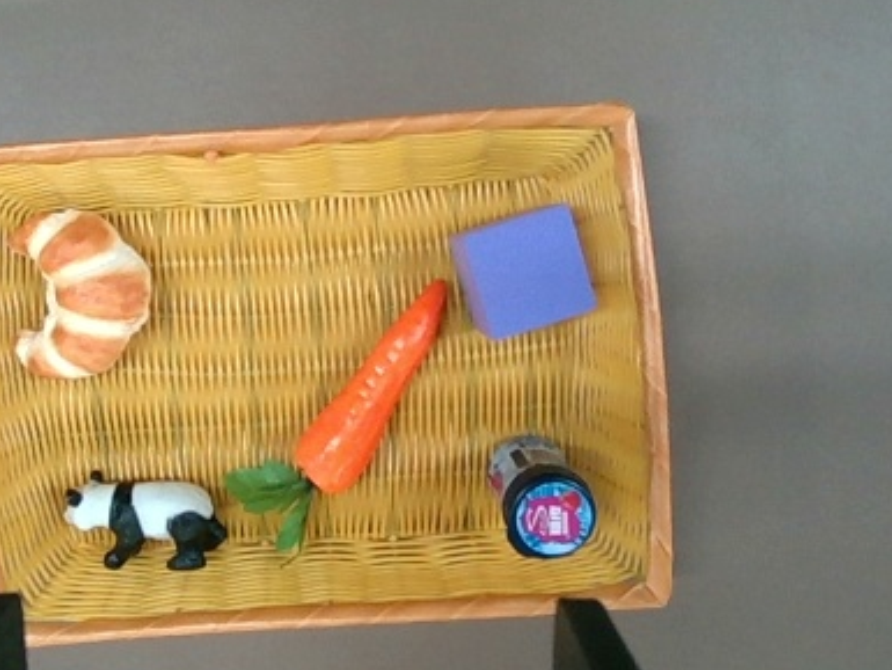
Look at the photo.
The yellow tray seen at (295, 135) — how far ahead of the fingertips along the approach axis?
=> 33.4 cm
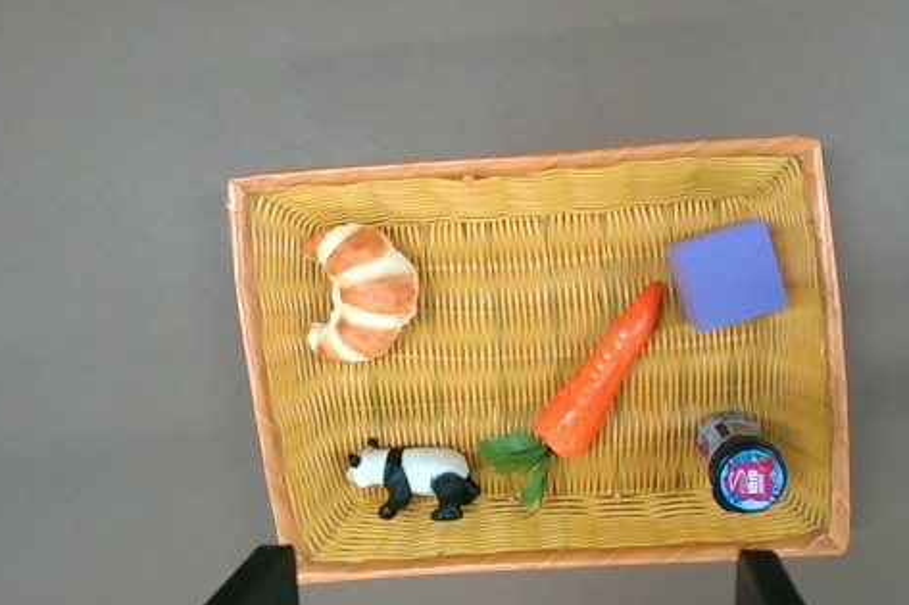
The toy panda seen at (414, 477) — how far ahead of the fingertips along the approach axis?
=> 36.5 cm
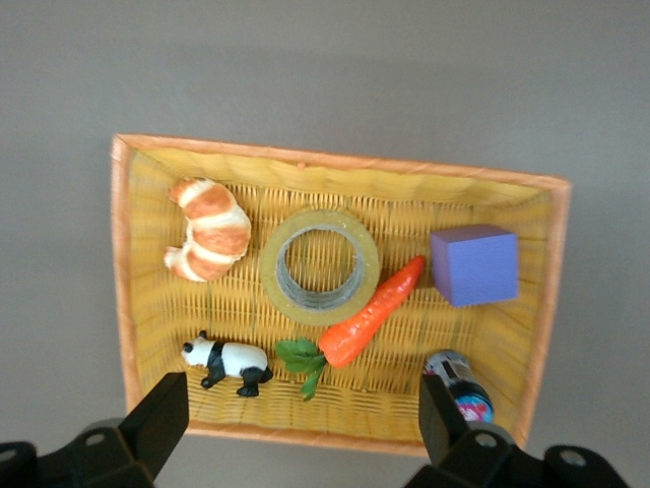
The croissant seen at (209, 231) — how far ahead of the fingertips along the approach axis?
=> 19.7 cm
